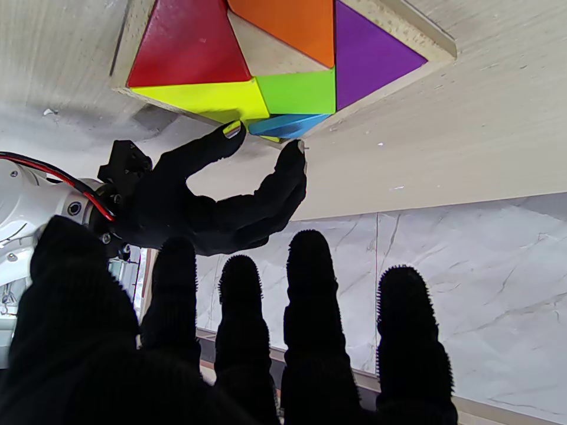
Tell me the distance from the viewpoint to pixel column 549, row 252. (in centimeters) 45.4 cm
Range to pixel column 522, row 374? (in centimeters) 44.0 cm
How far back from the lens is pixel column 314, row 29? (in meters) 0.162 m
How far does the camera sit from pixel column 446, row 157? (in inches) 13.1 in
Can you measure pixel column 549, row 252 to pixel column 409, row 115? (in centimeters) 33.4 cm
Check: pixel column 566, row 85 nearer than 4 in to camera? no
